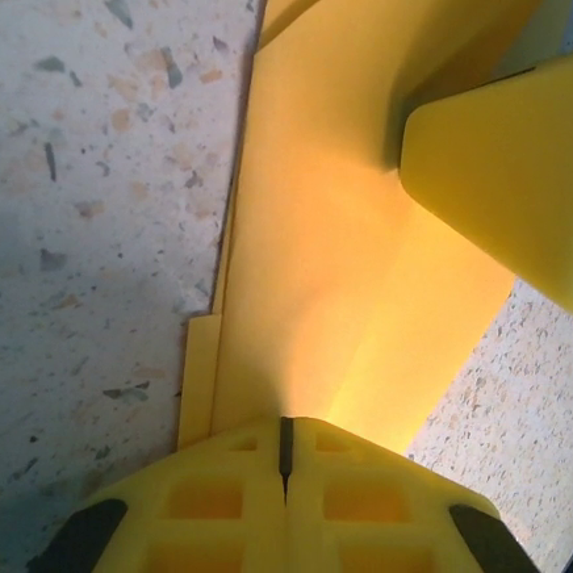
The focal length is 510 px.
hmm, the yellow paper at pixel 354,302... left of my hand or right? right
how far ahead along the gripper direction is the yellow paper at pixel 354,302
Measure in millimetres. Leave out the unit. 16
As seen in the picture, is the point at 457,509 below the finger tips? yes
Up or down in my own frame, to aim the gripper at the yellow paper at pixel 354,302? up
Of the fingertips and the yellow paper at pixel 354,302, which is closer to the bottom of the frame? the fingertips
